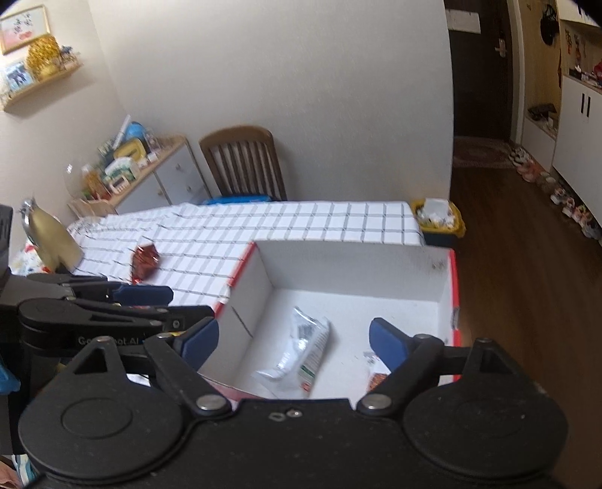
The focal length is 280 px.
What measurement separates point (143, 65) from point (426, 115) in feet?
4.485

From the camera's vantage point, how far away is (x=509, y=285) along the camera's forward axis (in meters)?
1.114

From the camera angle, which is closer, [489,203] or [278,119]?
[278,119]

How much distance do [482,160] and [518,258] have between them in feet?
3.922

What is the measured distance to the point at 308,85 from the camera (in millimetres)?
1007

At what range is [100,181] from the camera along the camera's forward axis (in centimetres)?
93.1

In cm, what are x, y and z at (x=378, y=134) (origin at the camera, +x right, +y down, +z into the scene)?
(35.9, -53.0, 109.4)

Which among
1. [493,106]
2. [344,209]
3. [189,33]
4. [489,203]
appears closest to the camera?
[344,209]

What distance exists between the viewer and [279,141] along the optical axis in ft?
4.027

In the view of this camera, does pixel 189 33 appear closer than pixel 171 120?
Yes

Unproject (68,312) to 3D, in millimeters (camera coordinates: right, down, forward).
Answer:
(-119, 29, 109)

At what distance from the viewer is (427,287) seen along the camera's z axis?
1.191 feet

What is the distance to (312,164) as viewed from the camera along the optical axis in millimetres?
1275

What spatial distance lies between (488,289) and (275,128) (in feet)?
4.204

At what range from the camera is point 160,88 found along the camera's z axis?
110.1cm

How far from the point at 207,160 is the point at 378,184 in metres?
0.862

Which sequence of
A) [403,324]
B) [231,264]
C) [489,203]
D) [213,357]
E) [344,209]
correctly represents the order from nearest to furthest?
[213,357]
[403,324]
[231,264]
[344,209]
[489,203]

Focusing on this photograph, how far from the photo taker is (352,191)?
4.366ft

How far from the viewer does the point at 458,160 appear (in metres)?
2.000

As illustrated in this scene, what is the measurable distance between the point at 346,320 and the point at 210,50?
1.224 m

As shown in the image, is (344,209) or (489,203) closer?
(344,209)

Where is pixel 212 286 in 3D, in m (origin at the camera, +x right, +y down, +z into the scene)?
(-0.158, 0.056, 0.513)

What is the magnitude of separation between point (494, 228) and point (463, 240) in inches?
10.86
